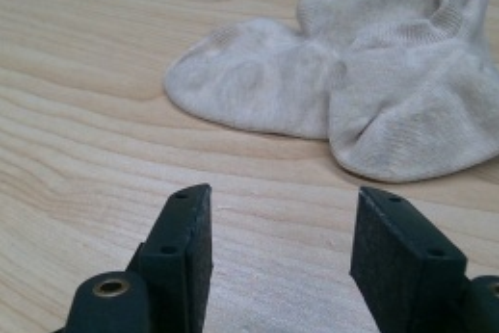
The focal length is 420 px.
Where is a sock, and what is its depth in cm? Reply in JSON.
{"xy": [428, 114], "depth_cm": 16.5}
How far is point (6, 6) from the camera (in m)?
0.26
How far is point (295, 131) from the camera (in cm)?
18.2
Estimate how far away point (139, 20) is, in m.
0.25
